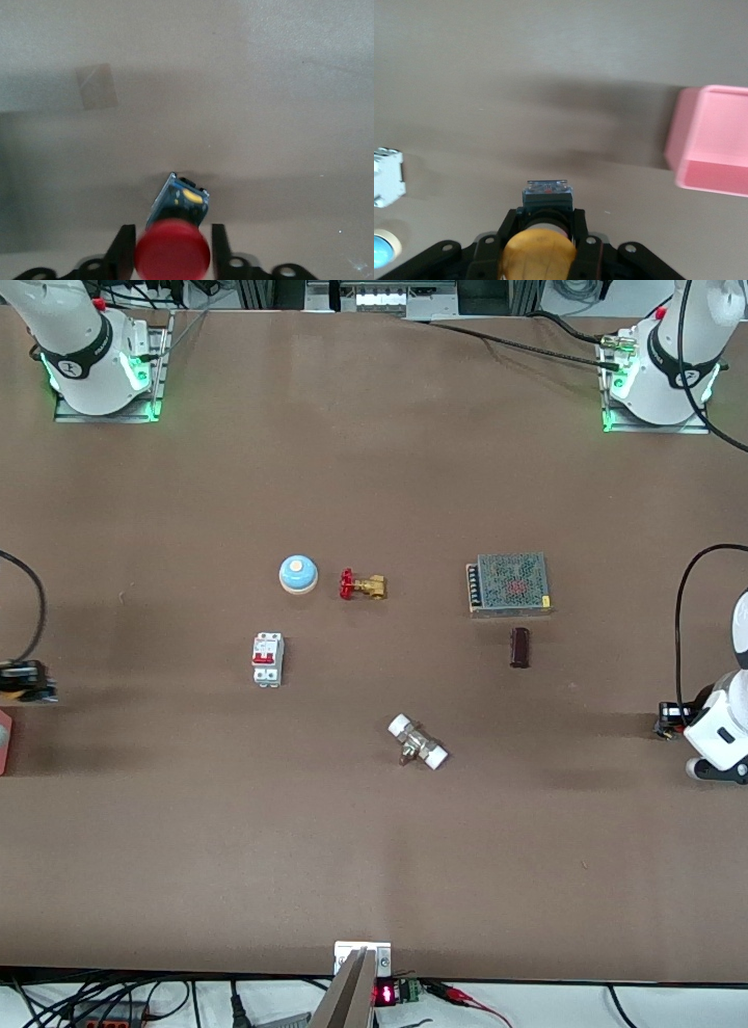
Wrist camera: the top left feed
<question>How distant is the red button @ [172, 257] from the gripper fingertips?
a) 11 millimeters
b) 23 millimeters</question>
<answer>b)</answer>
